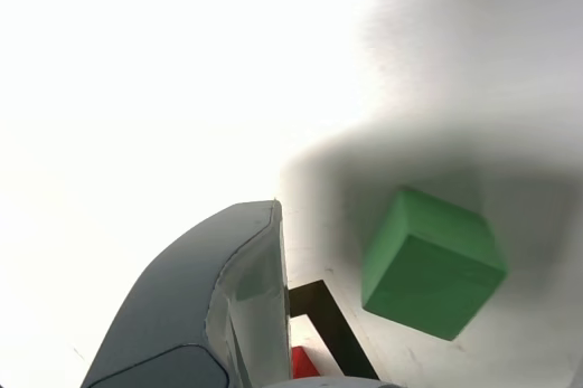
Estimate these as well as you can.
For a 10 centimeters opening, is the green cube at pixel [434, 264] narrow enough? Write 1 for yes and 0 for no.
1

